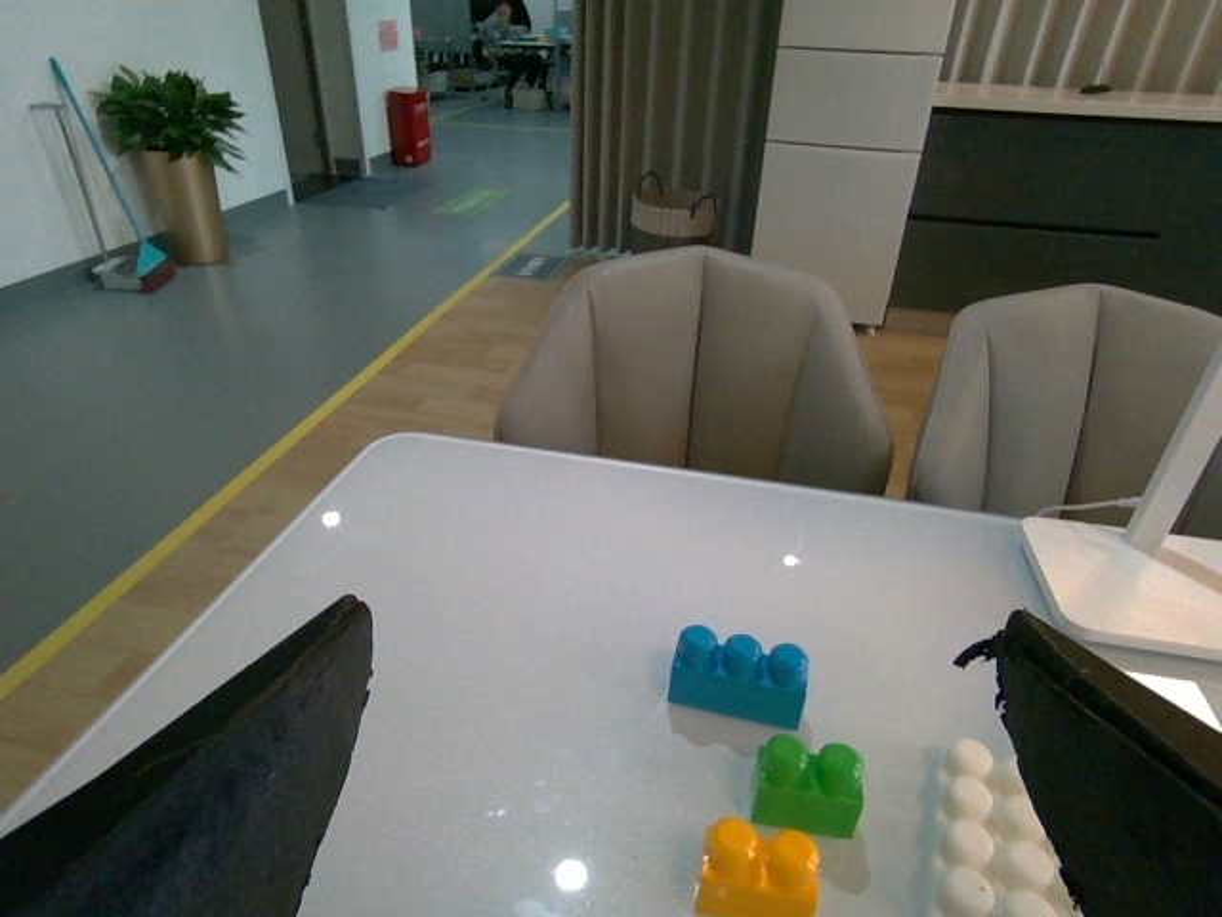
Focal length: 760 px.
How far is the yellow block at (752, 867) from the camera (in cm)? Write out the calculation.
Real size ≈ 6.1 cm
Edges: (701, 867), (820, 867)
Size in pixels = 820 − 701 = 119 px
Distance = focal length × real size / size in pixels = 760 × 6.1 / 119 = 39.0 cm
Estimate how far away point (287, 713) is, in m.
0.077
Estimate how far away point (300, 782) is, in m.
0.081
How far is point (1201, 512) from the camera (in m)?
0.811
